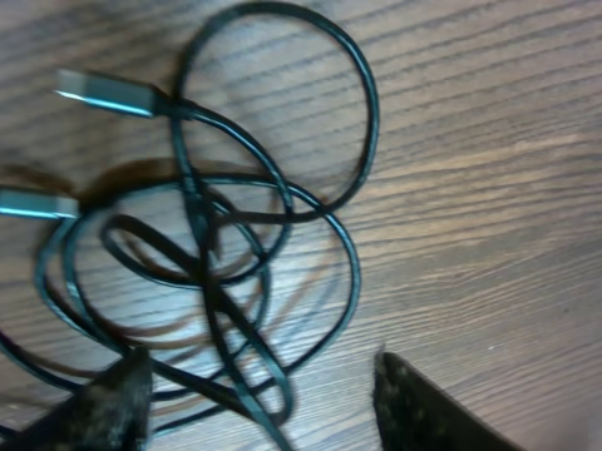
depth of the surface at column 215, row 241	18.4 cm
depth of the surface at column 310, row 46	16.7 cm
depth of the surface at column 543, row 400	32.8 cm
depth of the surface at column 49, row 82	14.4 cm
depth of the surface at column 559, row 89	21.0 cm
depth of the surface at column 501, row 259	24.9 cm
